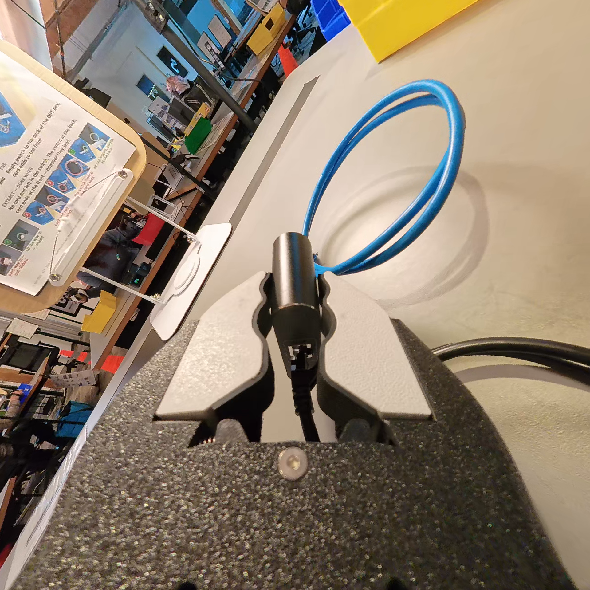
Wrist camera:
Q: What's the depth to the instruction board seen at (64, 178) in millimeters?
A: About 376mm.
Q: Depth reading at the small black switch seen at (295, 281) in millimeters?
A: About 109mm.
Q: Between the point at (281, 182) and the pale tabletop seen at (478, 287), which is further from where the shot was taken?
A: The point at (281, 182).
Q: Range to the point at (469, 286) in millimeters?
A: About 143mm.
Q: When you look at this picture and think about how far things are from the camera, which would you say is nearer, the point at (200, 154) or the point at (501, 264)?
A: The point at (501, 264).
Q: Estimate the camera's range to the point at (77, 164). Answer in millimeters.
A: About 381mm.
